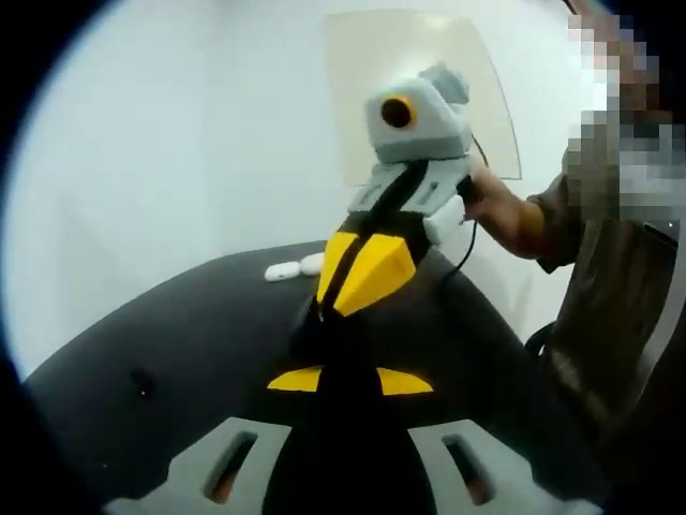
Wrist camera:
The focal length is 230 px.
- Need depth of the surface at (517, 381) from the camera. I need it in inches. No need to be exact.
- 4 in.
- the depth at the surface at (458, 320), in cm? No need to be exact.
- I'd estimate 17 cm.
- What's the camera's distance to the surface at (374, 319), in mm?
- 199 mm, roughly.
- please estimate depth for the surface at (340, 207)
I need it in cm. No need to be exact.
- It's 67 cm away.
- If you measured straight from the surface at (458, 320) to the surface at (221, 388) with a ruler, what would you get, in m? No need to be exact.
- Around 0.19 m.
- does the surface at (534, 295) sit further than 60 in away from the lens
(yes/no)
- no
